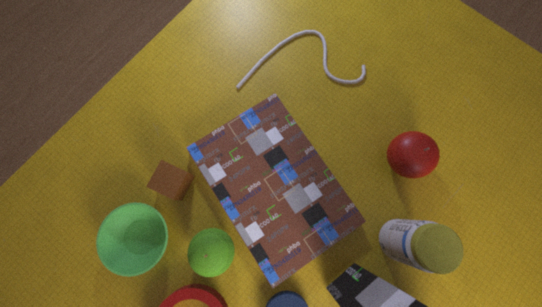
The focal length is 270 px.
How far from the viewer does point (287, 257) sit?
0.390 meters

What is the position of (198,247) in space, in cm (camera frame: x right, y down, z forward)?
(-9.4, 12.3, 35.7)

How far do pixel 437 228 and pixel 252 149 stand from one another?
261 mm

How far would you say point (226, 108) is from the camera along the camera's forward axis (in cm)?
45.7

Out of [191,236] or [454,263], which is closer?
[454,263]

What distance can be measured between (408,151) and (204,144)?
0.974 feet

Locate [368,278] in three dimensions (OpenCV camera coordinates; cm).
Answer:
(11.9, 15.2, 33.4)

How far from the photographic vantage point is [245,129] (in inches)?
16.87

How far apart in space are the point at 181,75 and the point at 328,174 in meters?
0.295

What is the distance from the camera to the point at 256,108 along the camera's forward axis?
43.6 centimetres

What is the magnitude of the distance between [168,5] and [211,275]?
1496 millimetres

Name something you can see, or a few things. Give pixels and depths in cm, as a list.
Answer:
- book (275, 188): 41.0 cm
- jar (422, 245): 31.3 cm
- bowl (131, 239): 40.9 cm

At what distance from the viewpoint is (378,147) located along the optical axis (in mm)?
446

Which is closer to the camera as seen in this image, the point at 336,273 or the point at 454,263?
the point at 454,263

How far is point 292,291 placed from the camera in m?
0.400

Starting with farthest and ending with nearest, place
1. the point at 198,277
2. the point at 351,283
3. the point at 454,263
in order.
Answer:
the point at 198,277
the point at 351,283
the point at 454,263

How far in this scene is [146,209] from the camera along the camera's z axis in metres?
0.403

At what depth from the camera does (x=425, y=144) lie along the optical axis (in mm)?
381
